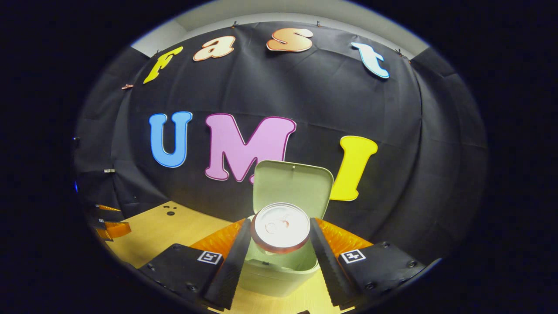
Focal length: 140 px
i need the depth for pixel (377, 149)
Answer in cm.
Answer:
44 cm
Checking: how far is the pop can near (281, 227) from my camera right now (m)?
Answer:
0.12 m
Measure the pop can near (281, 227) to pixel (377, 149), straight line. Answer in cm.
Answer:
51 cm
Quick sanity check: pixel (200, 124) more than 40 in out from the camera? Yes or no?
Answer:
No
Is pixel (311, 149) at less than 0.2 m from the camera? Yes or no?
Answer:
No
